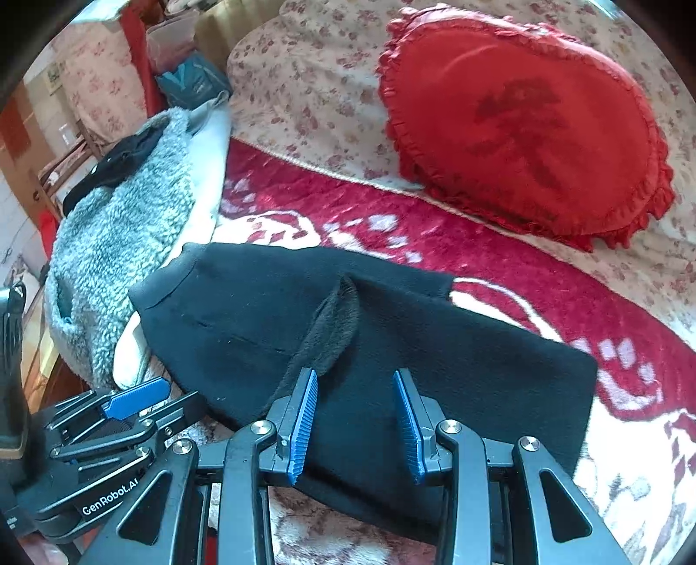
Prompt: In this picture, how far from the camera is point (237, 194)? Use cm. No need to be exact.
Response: 37 cm

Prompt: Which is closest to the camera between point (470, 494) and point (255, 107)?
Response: point (470, 494)

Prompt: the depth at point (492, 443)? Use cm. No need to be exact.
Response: 7 cm

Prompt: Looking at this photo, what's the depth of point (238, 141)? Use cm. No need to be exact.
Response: 39 cm

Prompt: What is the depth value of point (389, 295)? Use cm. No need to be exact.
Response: 15 cm

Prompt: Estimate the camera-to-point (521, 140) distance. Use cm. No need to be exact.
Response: 20 cm

